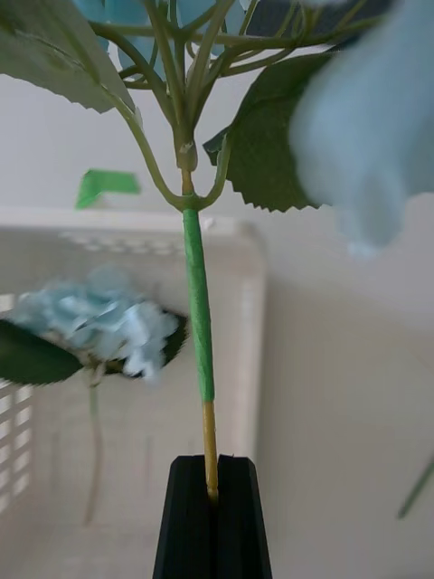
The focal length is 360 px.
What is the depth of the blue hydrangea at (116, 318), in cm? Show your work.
Actual size ≈ 12.8 cm
Endpoints: (44, 287), (166, 340)
Size in pixels = √((166 − 44)² + (340 − 287)²) = 133 px
Depth = focal length × actual size ÷ size in pixels = 360 × 12.8 ÷ 133 = 34.6 cm
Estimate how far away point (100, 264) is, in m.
0.402
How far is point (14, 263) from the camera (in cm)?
35.1
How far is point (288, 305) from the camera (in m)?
0.423
